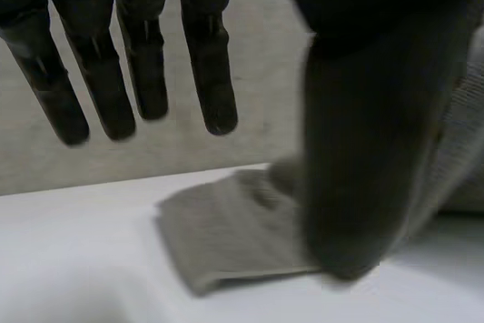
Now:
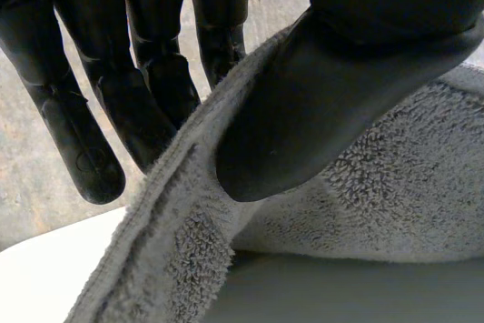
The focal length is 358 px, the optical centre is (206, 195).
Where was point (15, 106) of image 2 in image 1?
out of view
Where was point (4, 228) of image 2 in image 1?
out of view
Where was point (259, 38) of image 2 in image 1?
hidden
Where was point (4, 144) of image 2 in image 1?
out of view
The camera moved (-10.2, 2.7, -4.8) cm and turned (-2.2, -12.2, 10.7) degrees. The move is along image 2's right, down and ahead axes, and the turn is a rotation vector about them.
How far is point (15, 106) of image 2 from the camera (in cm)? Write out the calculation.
Same point in image 1: out of view, so can't triangulate
Estimated depth: about 56.4 cm
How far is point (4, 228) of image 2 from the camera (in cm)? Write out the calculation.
Same point in image 1: out of view, so can't triangulate
Estimated depth: about 59.9 cm
